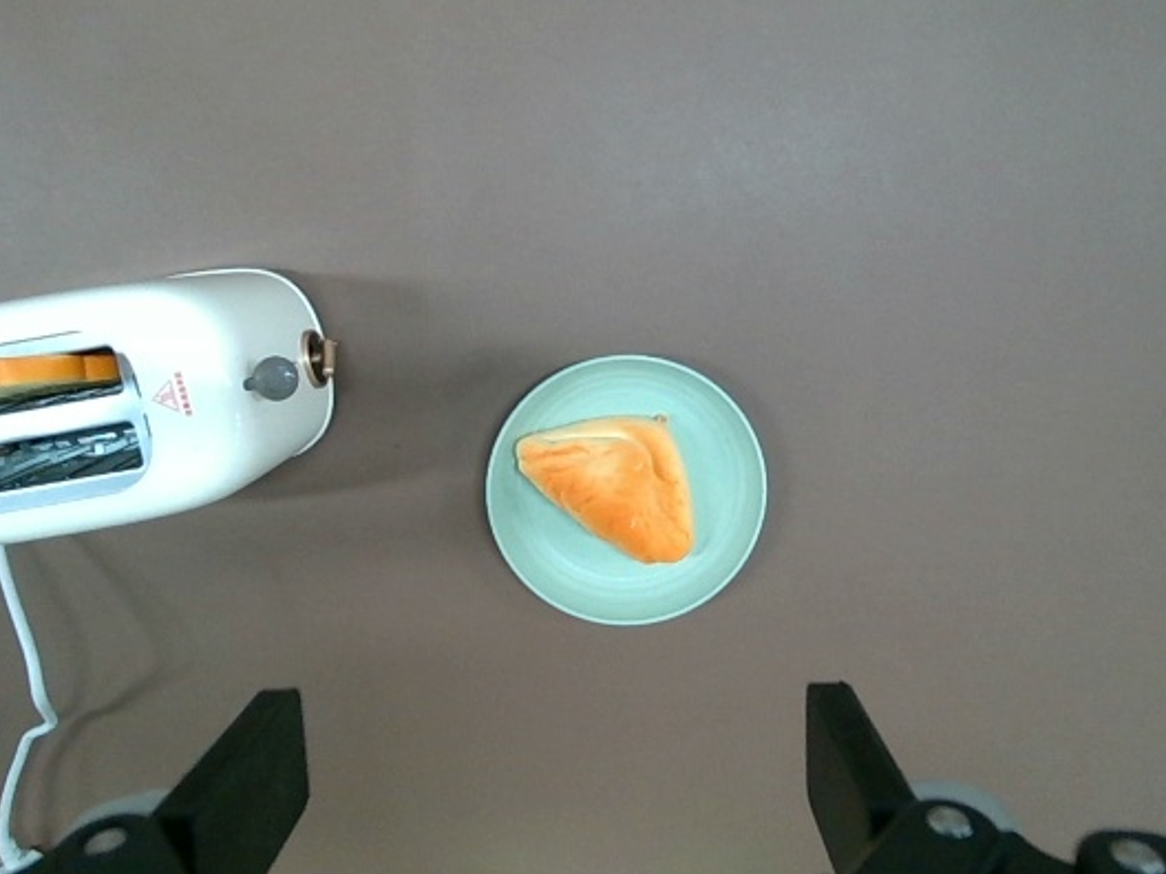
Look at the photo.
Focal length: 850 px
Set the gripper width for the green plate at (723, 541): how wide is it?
Roughly 20.2 cm.
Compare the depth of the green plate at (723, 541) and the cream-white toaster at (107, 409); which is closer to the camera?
That's the cream-white toaster.
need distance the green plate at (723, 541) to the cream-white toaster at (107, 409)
It's about 40.5 cm.
